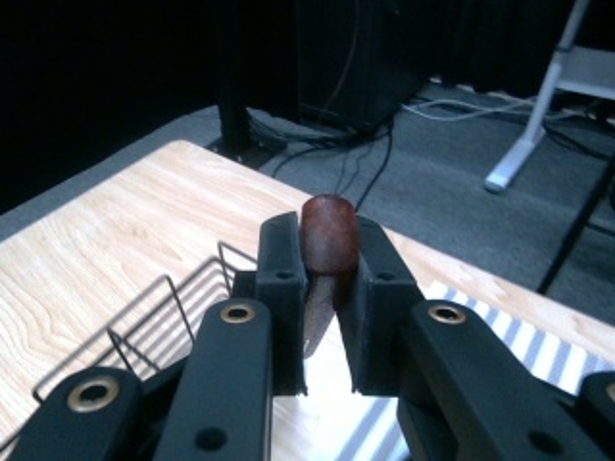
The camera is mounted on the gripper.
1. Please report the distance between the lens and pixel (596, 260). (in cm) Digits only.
135.4
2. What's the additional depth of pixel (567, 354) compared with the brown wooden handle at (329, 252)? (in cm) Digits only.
33.2
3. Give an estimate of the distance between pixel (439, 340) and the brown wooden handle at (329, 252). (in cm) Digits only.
3.0
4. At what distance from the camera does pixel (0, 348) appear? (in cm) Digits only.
42.6
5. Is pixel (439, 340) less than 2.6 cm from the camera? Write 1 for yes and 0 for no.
0
